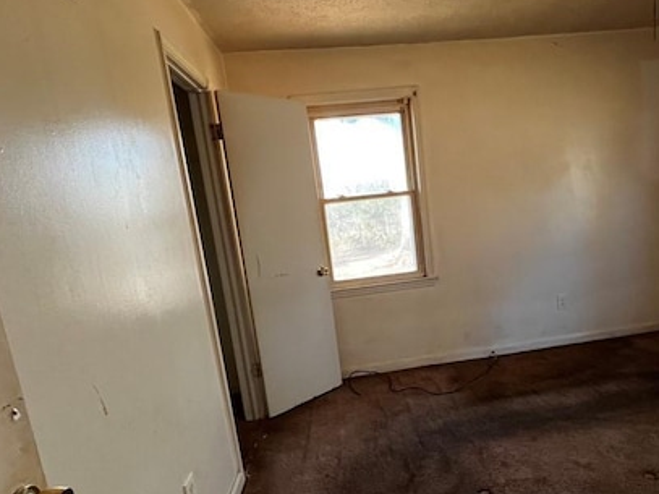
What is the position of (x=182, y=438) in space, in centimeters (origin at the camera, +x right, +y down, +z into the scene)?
(-50, 68, 153)

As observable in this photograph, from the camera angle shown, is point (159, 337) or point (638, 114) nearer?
point (159, 337)

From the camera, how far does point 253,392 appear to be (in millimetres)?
2764

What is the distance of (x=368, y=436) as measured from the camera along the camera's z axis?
2325mm

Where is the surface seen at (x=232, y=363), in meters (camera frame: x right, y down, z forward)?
(-0.66, 0.84, 3.09)

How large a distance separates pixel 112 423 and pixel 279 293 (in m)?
1.65

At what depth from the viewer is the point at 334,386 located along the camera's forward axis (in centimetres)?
301

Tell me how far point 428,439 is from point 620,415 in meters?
1.10

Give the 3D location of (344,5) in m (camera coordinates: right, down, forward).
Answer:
(0.11, -1.31, 2.43)

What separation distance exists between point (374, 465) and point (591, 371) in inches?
68.4

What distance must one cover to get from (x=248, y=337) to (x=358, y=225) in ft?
3.75

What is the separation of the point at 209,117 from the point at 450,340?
7.53ft

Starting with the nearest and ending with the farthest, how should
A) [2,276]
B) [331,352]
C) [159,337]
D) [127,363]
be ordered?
[2,276], [127,363], [159,337], [331,352]

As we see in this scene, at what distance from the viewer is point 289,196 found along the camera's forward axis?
2.78m

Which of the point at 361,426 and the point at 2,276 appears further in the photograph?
the point at 361,426

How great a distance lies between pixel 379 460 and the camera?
2078 millimetres

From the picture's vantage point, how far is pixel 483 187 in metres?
3.12

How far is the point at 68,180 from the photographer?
3.66ft

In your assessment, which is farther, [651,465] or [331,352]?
[331,352]

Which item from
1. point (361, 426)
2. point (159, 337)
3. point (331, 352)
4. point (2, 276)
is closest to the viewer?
point (2, 276)

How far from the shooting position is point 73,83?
121 centimetres

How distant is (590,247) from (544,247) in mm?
394

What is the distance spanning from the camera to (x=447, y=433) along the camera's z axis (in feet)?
7.28
